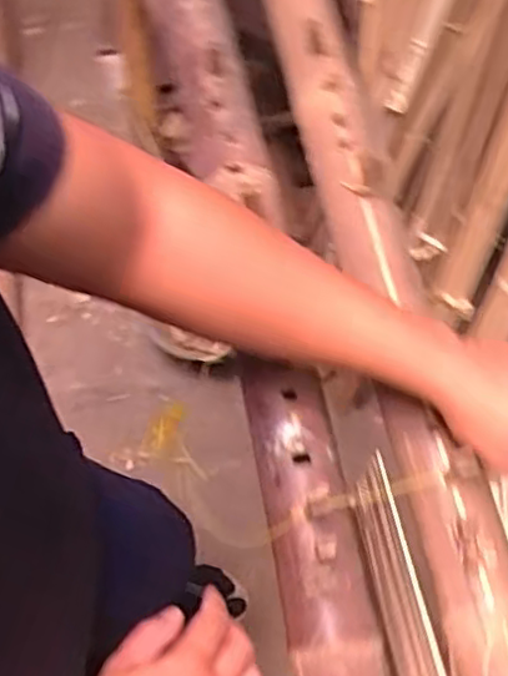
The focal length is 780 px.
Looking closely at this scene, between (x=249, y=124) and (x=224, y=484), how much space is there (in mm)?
892

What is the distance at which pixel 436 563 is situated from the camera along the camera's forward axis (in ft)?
2.002

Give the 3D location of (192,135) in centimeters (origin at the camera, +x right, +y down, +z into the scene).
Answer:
(-5.8, -19.5, 74.4)

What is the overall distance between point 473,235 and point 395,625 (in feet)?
2.210

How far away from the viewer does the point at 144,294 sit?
491mm

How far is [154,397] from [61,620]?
42.19 inches

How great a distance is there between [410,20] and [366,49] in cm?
10.4

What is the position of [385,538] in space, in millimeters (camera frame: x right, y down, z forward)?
(103, 156, 612)

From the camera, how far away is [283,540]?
0.619m

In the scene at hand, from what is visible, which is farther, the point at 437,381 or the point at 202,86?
the point at 202,86

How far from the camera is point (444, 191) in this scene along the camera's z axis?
1.105 m

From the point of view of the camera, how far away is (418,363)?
0.536 metres

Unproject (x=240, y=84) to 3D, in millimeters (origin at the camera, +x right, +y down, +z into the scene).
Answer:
(-14, -257, 783)

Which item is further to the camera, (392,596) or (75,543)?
(392,596)

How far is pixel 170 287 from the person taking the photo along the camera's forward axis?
19.08 inches

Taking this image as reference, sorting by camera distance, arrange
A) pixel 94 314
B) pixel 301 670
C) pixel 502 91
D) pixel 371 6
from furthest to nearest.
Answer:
pixel 94 314 → pixel 371 6 → pixel 502 91 → pixel 301 670

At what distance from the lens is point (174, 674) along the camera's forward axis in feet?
1.690

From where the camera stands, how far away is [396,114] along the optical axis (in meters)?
1.066

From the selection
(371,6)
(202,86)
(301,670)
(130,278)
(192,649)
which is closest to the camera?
(130,278)

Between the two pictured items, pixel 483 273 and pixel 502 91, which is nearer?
pixel 502 91

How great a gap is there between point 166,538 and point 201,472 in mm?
650

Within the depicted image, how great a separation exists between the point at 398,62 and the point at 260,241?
0.671 metres

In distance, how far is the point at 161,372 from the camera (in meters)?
1.576
